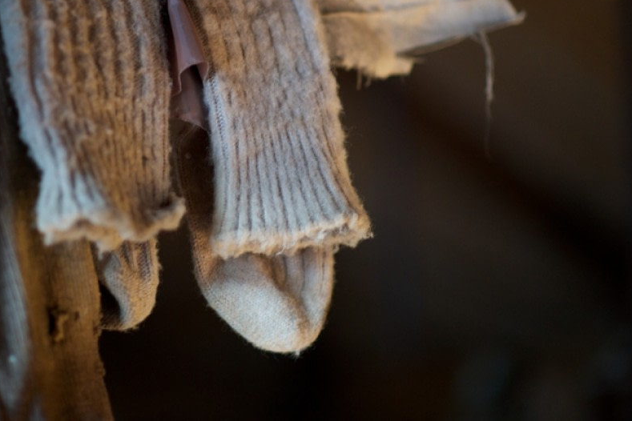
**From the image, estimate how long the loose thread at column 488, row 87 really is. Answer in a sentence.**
The physical length of the loose thread at column 488, row 87 comes to roughly 9.1 centimetres.

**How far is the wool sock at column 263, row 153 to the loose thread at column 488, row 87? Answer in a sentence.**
Taking depth into account, the wool sock at column 263, row 153 and the loose thread at column 488, row 87 are 22.0 centimetres apart.

